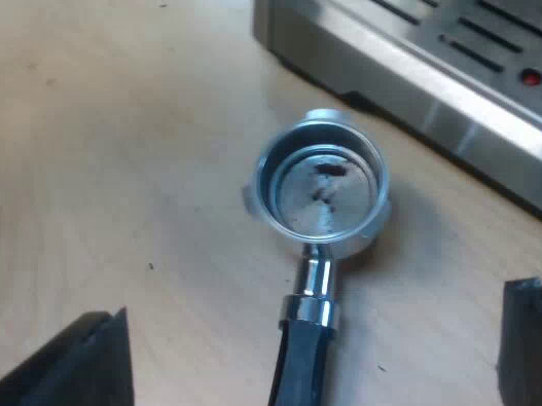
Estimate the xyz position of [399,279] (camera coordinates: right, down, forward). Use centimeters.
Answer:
(6.4, 3.8, 31.1)

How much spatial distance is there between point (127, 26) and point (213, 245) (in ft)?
0.589

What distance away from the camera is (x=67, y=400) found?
8.4cm

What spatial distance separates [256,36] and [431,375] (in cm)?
21.8

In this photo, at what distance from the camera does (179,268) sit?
332mm

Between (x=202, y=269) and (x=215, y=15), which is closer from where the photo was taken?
(x=202, y=269)

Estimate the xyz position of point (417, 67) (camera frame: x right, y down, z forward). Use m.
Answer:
(0.072, -0.067, 0.306)

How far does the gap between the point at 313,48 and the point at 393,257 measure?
12.4 centimetres

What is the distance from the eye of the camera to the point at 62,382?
83mm

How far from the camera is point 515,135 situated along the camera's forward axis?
0.923 feet

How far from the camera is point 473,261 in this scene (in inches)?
12.16

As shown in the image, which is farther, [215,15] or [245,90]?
[215,15]

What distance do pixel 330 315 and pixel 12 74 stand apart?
0.903ft

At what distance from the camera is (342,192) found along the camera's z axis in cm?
28.8

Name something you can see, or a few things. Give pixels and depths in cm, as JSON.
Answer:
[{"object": "metal holder", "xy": [321, 189], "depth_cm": 29.1}]

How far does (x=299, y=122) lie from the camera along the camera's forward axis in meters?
0.281

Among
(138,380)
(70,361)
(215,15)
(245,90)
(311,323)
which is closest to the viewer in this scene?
(70,361)

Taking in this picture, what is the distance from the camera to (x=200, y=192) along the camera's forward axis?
35.3cm
